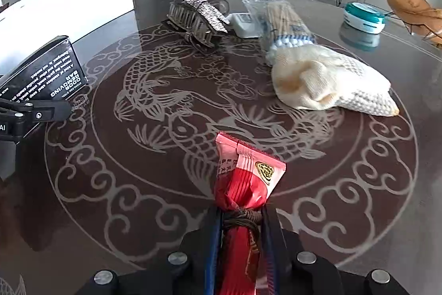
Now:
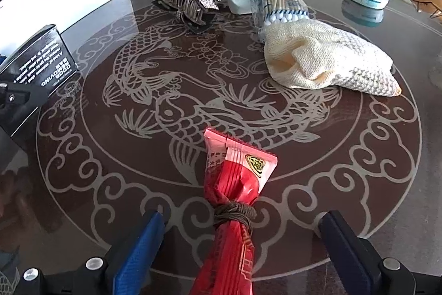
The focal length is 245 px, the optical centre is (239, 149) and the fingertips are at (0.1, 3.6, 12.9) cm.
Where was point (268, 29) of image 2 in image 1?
[276, 53]
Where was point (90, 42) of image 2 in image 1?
[99, 57]
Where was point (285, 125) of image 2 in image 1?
[293, 143]
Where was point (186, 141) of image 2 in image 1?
[200, 156]
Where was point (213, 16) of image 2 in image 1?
[220, 39]
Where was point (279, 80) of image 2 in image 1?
[286, 101]
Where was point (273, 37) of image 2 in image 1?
[281, 61]
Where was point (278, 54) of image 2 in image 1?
[286, 77]
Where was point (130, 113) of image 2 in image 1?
[143, 128]
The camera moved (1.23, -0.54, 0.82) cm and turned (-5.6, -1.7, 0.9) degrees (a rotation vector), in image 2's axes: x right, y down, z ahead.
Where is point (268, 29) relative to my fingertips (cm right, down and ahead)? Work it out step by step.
In image 1: (276, 53)
Lens distortion: noticeable, but triangulation still works here
With the camera's turn undone = (276, 53) rotated by (5.6, 1.7, -0.9) degrees = (284, 23)
Parallax in x = 284 − 268 = 16 px
Pixels from centre = 284 − 239 = 45 px
Depth = (focal length × move right − pixels from centre × move ahead) ÷ parallax = (245 × 1.23 − 45 × 0.82) ÷ 16 = (301.35 − 36.9) ÷ 16 = 264.45 ÷ 16 = 16.5 cm
Right of the camera ≈ 2.1 cm
Down from the camera ≈ -8.9 cm
From the fingertips = (right, down, depth) − fingertips = (2.1, -8.9, 16.5) − (0.1, 3.6, 12.9) = (2.0, -12.5, 3.6) cm
Would the fingertips close on that exact spot? no
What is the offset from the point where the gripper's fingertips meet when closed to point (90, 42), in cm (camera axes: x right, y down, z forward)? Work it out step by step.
In image 1: (99, 57)
Lens distortion: too large to triangulate
Depth by eye ≈ 23.4 cm
Right of the camera ≈ -17.9 cm
Down from the camera ≈ -12.8 cm
From the fingertips = (right, down, depth) − fingertips = (-17.9, -12.8, 23.4) − (0.1, 3.6, 12.9) = (-18.0, -16.4, 10.5) cm
Would the fingertips close on that exact spot? no
